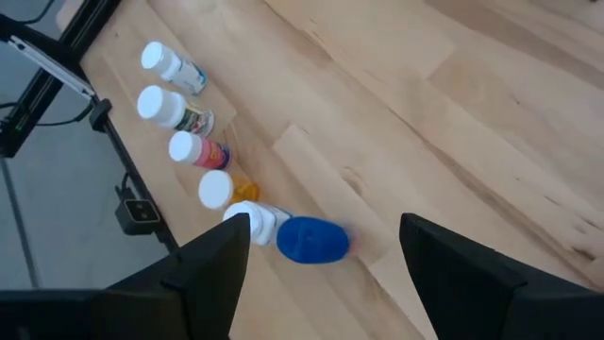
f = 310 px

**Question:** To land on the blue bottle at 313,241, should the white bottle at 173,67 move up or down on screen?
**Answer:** Down

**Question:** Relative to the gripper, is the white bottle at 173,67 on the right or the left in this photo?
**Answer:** Left

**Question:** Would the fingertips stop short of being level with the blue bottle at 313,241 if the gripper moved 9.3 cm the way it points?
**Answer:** Yes

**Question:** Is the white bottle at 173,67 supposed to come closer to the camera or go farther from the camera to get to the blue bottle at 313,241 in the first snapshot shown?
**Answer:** Closer

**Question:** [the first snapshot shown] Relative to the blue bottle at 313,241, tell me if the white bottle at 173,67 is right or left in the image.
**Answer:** Left

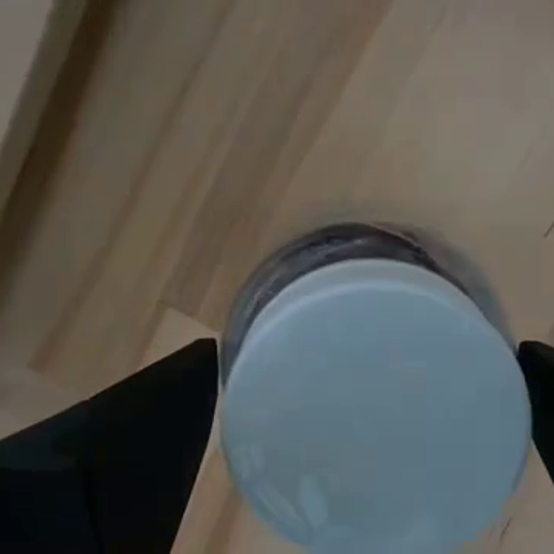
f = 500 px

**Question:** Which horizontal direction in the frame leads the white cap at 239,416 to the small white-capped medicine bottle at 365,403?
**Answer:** Right

